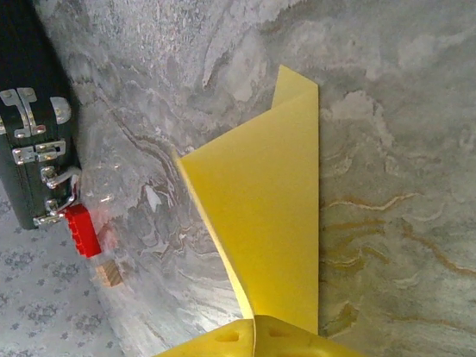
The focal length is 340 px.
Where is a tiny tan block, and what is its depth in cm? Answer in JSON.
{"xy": [108, 273], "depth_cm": 39.6}
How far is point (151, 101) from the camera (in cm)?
17.4
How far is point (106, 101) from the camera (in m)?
0.227
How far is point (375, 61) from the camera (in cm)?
7.7
